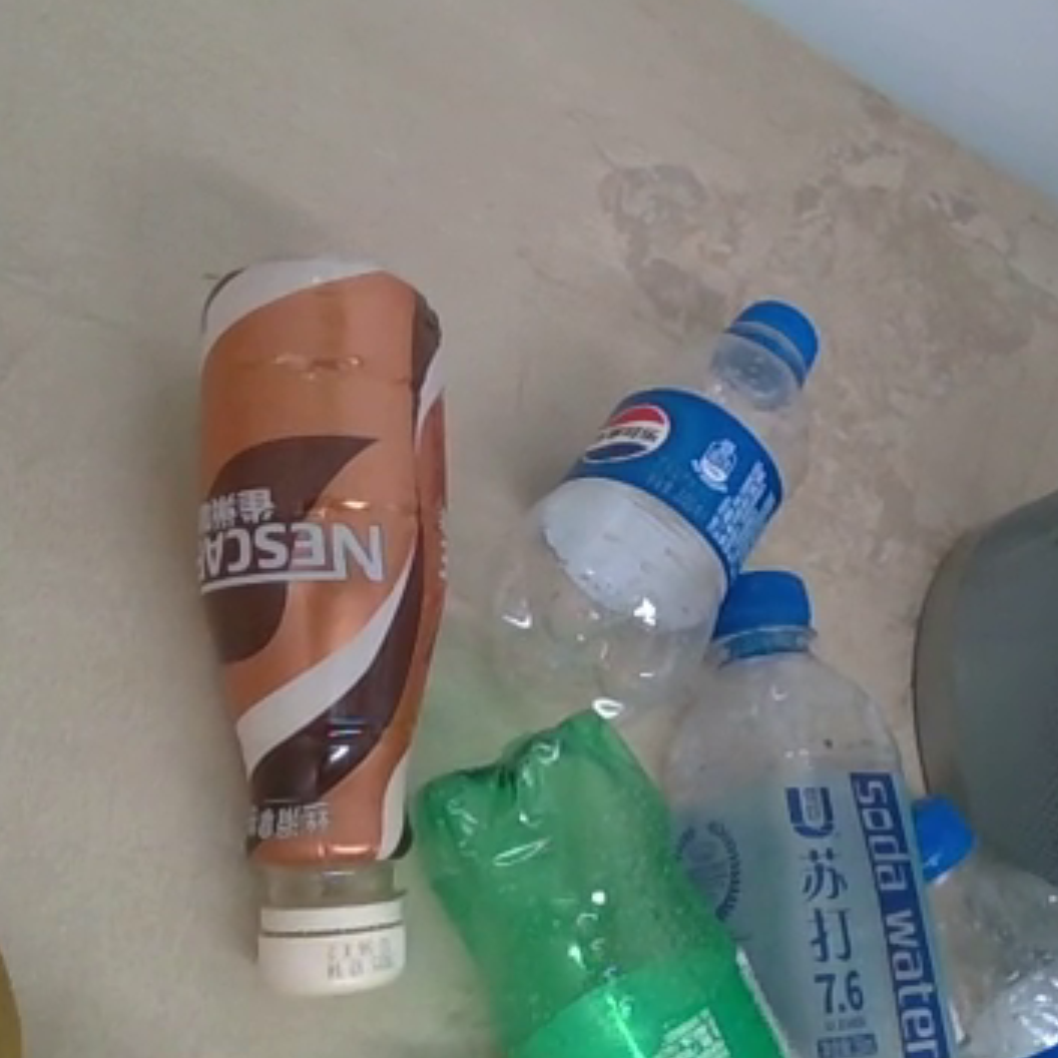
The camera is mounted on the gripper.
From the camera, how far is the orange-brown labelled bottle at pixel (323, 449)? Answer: 25.7 cm.
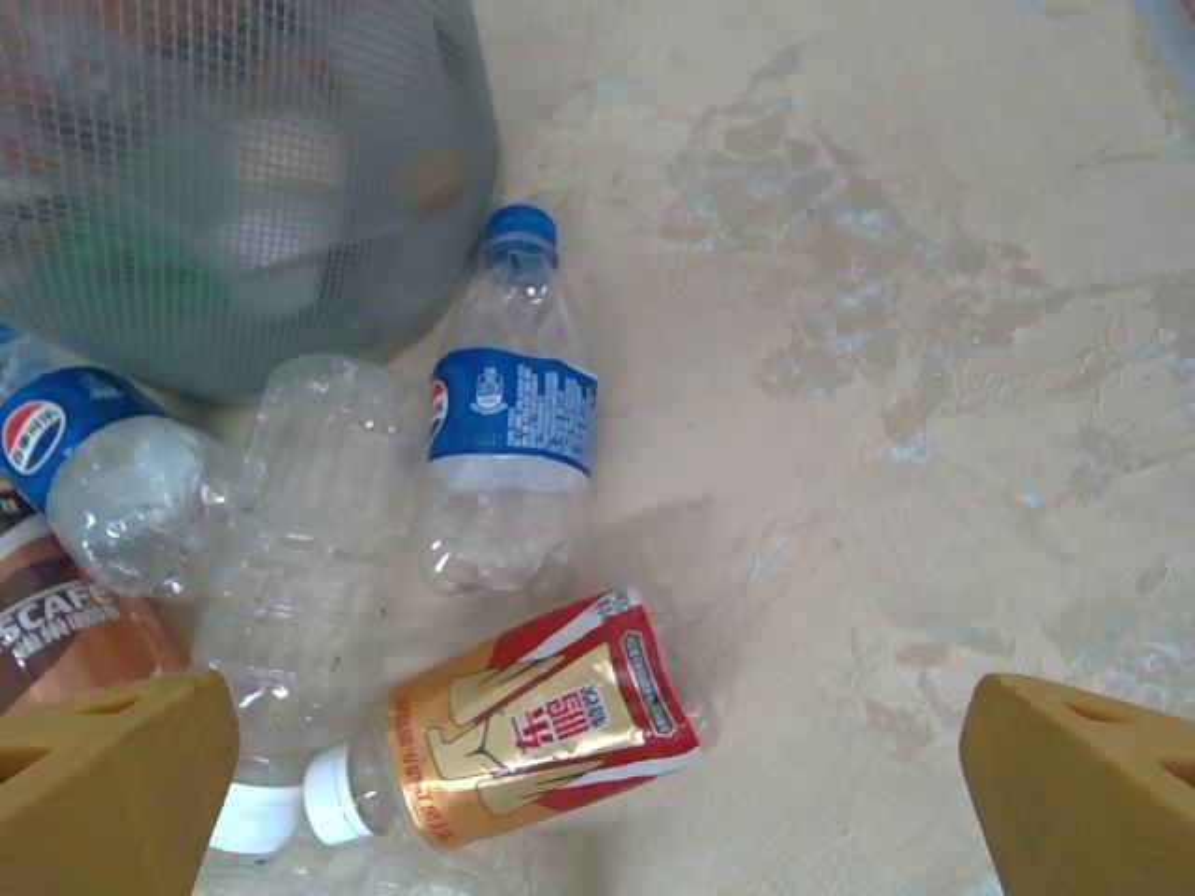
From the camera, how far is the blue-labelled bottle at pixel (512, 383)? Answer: 26.4 cm.
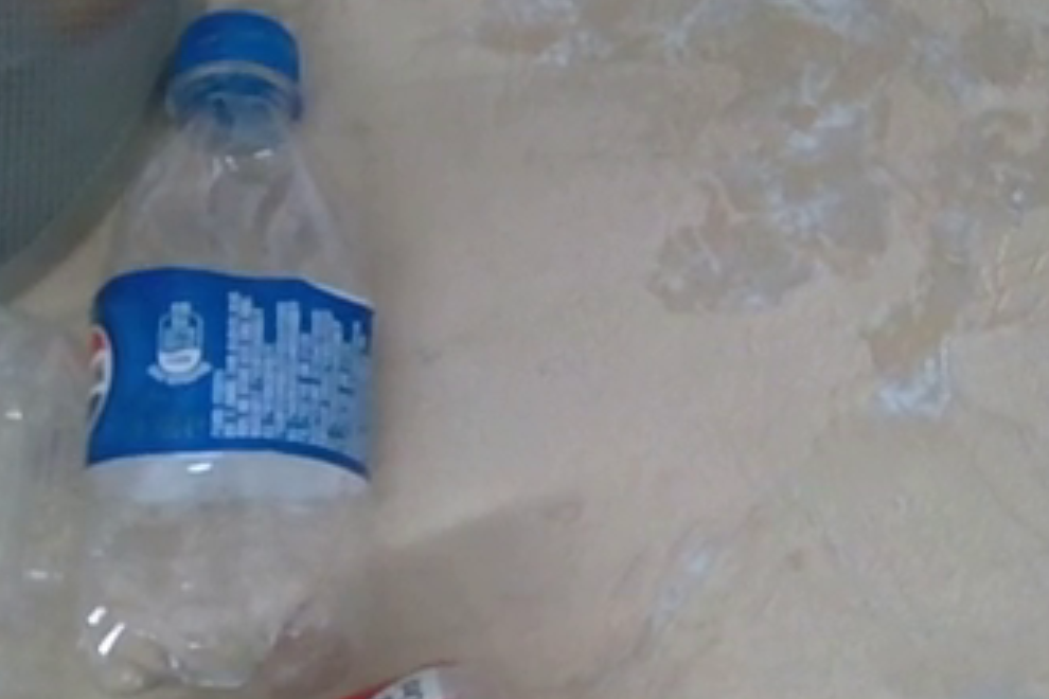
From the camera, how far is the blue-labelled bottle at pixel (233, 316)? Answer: 26.5 cm.
